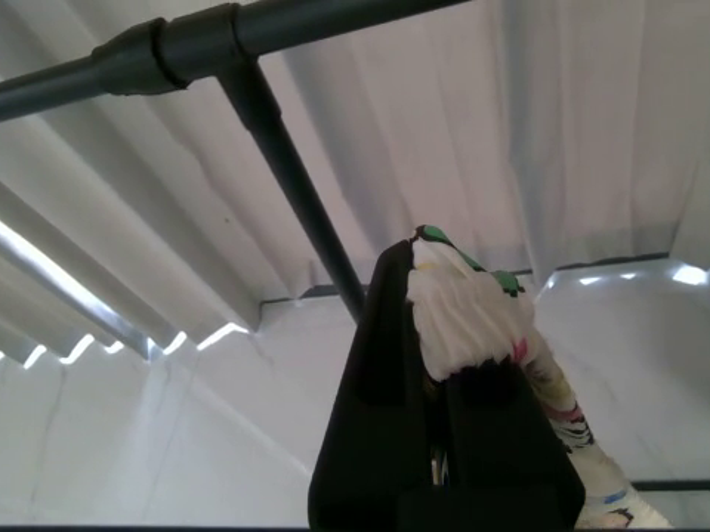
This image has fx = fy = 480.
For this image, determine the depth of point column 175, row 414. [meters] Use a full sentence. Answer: Along the camera's viewing axis, point column 175, row 414 is 1.51 metres out.
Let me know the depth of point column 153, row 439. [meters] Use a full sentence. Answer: The estimated depth of point column 153, row 439 from the camera is 1.48 metres.
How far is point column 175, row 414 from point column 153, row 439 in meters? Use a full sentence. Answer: Measured point to point, point column 175, row 414 and point column 153, row 439 are 0.09 metres apart.
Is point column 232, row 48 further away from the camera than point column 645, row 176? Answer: no
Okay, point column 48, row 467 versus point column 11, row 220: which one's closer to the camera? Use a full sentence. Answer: Between point column 48, row 467 and point column 11, row 220, the lens is nearest to point column 11, row 220.
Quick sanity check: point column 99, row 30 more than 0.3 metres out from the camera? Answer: yes
